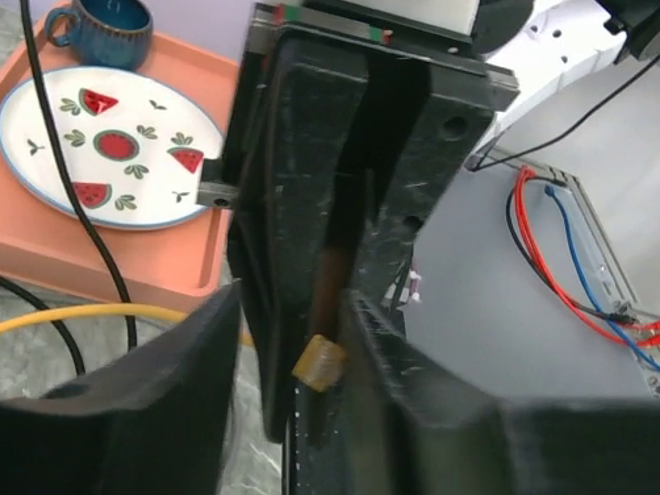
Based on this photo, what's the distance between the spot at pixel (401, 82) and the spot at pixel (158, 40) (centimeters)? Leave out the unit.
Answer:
53.5
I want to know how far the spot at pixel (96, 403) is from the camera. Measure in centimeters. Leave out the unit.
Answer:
6.7
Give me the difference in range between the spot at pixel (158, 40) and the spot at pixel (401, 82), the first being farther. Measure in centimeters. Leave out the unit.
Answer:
44.6
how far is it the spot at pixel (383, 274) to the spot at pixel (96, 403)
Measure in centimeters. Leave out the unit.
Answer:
10.6
